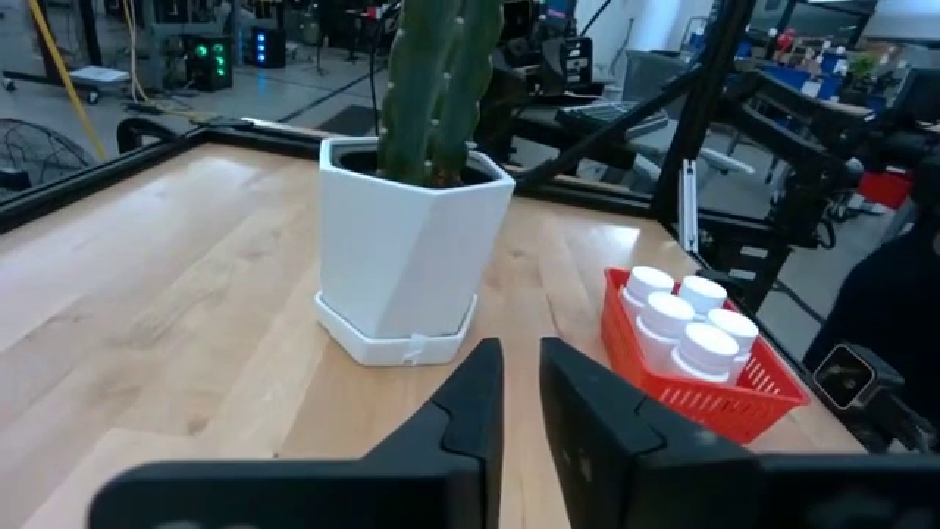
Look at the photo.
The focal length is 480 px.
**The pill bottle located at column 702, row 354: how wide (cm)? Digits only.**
4

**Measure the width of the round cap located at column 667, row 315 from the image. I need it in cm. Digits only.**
3

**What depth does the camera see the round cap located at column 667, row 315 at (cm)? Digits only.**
35

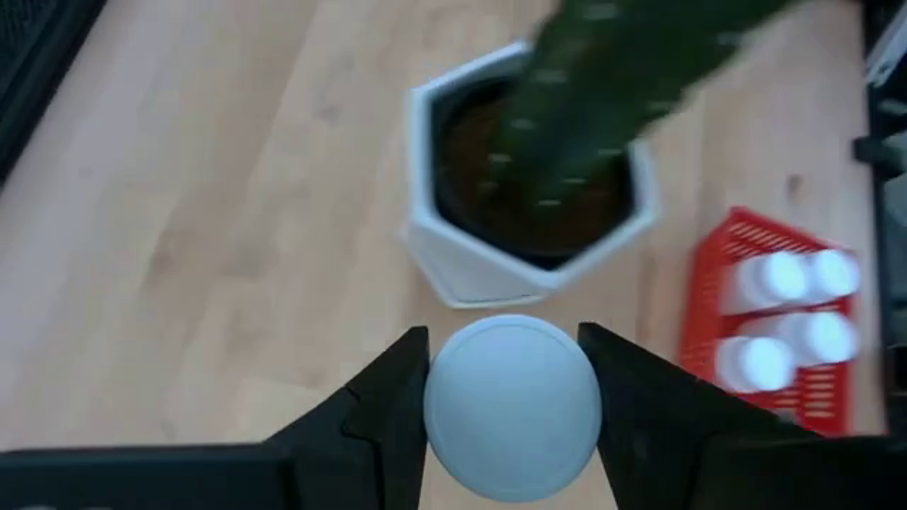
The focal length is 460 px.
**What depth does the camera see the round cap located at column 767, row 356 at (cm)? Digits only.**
31

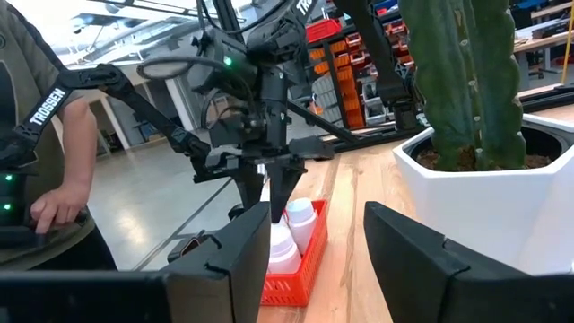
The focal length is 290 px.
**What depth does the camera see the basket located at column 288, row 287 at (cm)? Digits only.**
31

